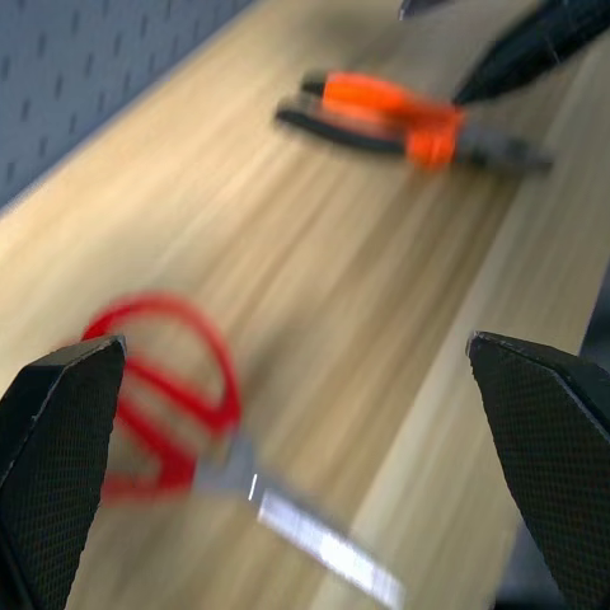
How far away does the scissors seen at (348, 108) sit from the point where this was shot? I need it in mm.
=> 310 millimetres
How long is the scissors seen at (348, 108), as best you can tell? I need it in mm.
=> 156 millimetres
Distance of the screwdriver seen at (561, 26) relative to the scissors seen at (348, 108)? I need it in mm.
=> 130 millimetres
